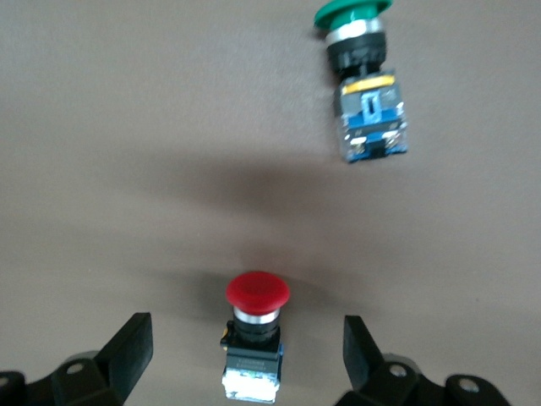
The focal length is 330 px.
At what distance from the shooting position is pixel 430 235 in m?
0.20

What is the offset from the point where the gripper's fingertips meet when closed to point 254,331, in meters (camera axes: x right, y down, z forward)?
(0.000, 0.017, 0.032)

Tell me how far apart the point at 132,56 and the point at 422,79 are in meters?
0.17

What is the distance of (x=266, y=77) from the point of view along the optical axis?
0.19m

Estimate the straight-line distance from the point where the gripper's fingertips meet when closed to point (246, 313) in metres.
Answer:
0.03

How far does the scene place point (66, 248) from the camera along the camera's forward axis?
224mm

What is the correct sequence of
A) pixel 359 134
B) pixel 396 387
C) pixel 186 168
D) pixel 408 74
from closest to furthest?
pixel 396 387, pixel 359 134, pixel 408 74, pixel 186 168

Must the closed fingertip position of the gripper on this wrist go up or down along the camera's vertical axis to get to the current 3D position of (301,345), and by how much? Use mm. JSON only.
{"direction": "down", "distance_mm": 39}

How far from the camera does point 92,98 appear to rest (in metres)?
0.20

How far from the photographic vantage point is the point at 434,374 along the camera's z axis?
224 mm

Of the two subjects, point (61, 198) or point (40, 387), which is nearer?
point (40, 387)

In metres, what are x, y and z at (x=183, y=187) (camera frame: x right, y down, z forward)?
(-0.056, -0.011, 0.208)

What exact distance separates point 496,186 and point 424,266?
0.208 ft

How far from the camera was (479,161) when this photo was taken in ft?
0.62

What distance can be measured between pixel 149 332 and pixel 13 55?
0.19 meters

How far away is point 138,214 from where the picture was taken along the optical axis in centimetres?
21.4

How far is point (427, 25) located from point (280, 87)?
86 mm

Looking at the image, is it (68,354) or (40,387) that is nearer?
(40,387)

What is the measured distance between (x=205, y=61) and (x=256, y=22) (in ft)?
0.12

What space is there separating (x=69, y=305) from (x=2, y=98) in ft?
0.48

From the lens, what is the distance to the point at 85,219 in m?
0.22

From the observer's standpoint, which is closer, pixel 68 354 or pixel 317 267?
pixel 317 267

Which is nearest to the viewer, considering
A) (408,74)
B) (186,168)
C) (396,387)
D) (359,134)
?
(396,387)

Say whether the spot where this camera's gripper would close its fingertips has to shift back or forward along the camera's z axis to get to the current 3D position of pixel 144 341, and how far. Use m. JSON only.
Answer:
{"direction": "back", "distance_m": 0.022}

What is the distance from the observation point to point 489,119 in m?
0.18

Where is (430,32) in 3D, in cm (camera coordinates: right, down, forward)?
(8.6, -9.4, 17.7)

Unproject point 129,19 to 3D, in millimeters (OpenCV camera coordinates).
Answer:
(-83, -107, 188)
